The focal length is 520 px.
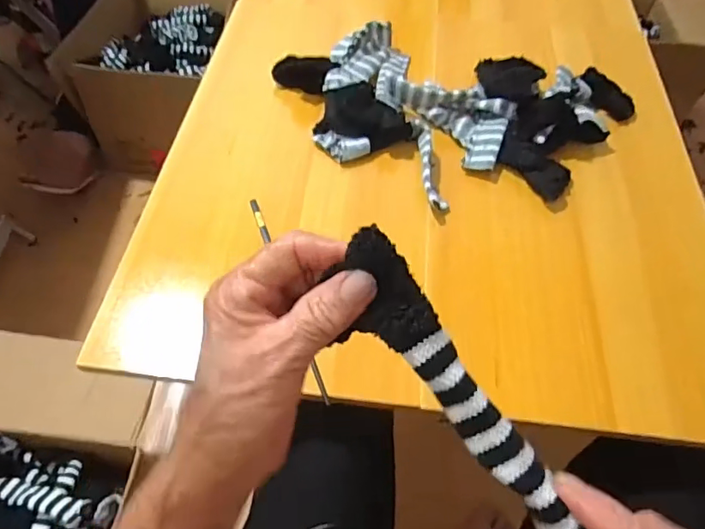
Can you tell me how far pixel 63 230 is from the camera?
4.002ft

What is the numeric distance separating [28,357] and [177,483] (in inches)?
27.65

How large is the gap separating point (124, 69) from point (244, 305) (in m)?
1.067

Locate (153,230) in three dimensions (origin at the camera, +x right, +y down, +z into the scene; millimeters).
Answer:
(-204, -35, 530)

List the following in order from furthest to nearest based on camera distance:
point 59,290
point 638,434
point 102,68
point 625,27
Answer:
1. point 59,290
2. point 102,68
3. point 625,27
4. point 638,434

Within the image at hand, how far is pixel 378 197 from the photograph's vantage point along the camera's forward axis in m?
0.576

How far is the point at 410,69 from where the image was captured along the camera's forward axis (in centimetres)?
69.7

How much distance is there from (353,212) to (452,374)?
34.9 centimetres

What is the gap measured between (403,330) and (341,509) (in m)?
0.275

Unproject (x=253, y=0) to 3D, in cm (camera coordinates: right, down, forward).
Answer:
(-15.0, -39.8, 79.2)

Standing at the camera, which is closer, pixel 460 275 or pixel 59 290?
pixel 460 275

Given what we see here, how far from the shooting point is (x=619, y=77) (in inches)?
27.12

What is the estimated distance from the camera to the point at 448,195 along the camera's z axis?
0.569 m

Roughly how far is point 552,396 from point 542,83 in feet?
1.354

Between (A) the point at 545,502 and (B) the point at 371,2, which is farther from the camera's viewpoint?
(B) the point at 371,2

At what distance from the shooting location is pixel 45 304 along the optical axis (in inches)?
47.82

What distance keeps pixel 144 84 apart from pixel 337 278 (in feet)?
3.527

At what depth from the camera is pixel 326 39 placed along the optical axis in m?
0.733

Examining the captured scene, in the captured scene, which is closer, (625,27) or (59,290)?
(625,27)

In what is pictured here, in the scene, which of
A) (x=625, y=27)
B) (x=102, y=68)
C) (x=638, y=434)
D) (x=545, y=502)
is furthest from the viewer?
(x=102, y=68)

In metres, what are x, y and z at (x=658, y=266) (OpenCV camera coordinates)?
(0.308, 0.002, 0.529)

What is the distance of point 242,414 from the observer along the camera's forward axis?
0.715ft

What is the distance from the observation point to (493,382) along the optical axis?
44.7 centimetres
